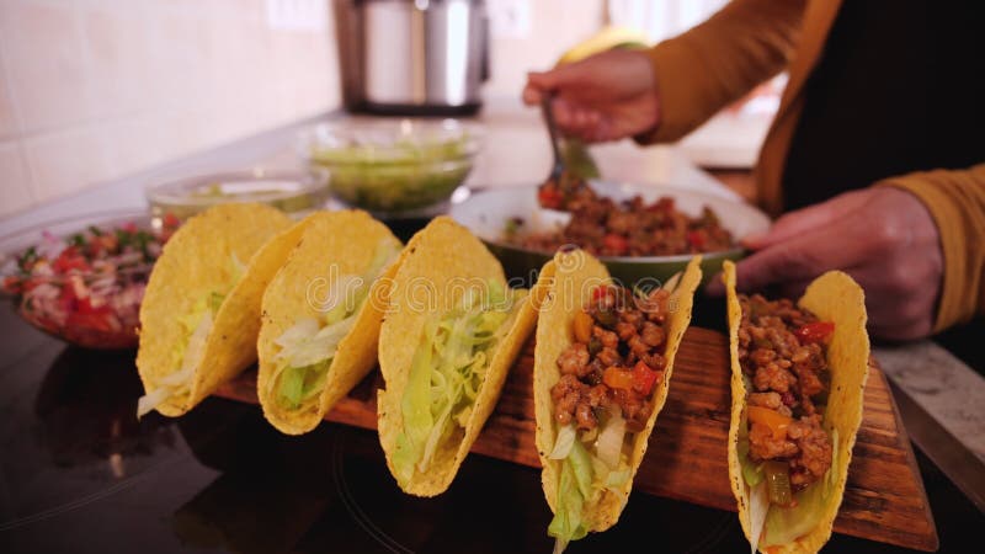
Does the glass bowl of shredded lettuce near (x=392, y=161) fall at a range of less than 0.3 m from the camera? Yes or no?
No.
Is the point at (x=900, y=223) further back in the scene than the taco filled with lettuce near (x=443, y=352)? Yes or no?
Yes.
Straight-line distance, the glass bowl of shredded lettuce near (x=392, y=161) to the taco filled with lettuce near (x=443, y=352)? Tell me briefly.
It comes to 0.338 m.
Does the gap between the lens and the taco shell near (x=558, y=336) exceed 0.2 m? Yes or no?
Yes.
